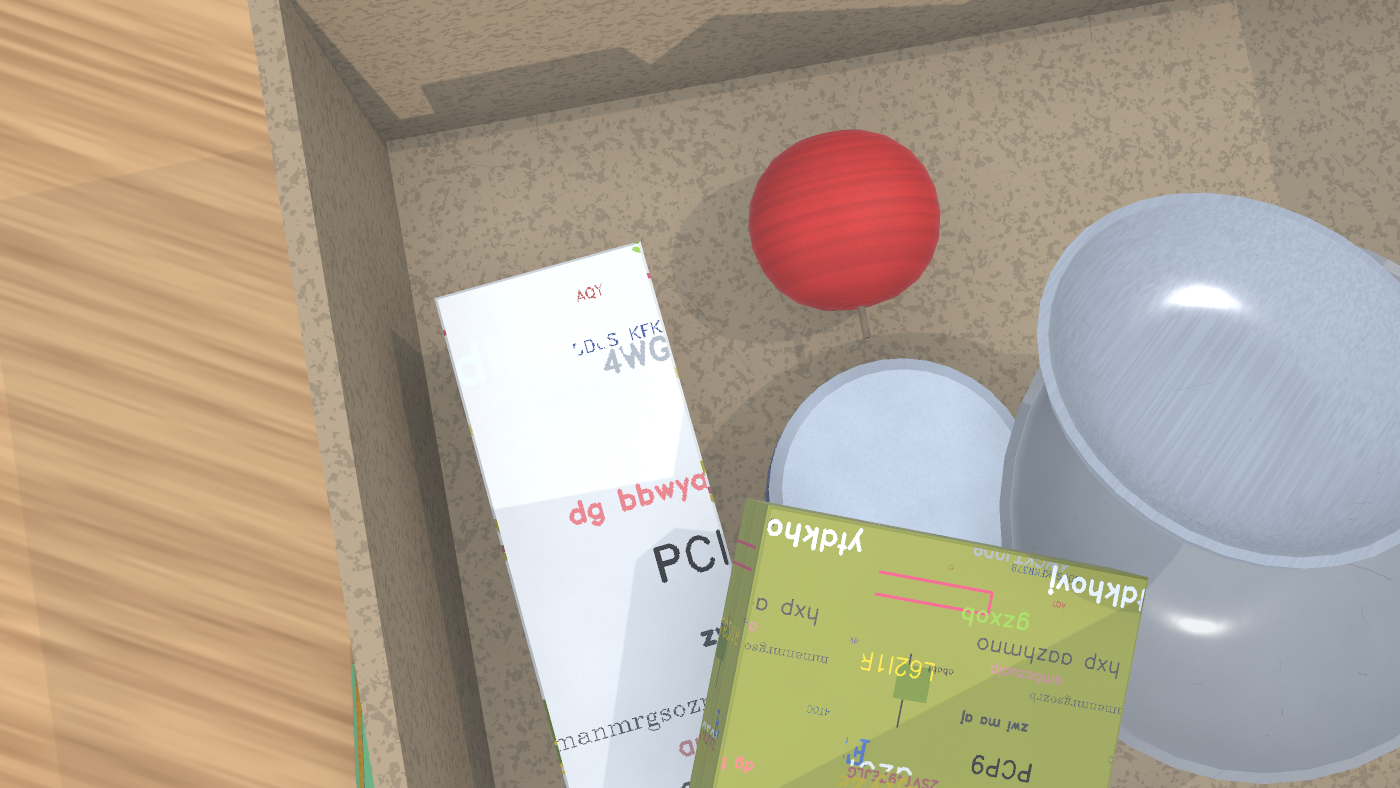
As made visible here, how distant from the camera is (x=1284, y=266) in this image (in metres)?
0.516

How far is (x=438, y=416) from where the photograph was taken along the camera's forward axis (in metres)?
0.622

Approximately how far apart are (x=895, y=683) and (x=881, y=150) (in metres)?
0.178

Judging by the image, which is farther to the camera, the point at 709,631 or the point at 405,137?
the point at 405,137

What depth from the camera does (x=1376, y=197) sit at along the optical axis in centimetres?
63.0

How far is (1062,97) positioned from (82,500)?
1.171 feet

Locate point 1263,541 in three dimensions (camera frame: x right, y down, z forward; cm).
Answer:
(14.4, 3.8, 47.4)

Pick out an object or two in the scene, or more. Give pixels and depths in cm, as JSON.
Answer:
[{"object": "box", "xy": [597, 509], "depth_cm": 52.6}]

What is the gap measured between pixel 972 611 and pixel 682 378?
17.0cm

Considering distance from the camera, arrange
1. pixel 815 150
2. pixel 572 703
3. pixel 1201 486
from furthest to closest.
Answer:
pixel 815 150 → pixel 572 703 → pixel 1201 486

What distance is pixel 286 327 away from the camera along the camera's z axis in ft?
2.060

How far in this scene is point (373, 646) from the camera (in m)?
0.448

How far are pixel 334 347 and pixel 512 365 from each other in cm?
8.3

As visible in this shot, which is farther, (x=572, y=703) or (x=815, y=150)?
(x=815, y=150)

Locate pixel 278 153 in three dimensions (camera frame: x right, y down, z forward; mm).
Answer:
(-104, -60, 461)

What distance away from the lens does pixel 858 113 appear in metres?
0.633

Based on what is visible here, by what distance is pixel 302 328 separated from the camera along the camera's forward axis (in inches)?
17.96

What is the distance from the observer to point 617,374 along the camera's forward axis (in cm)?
53.0
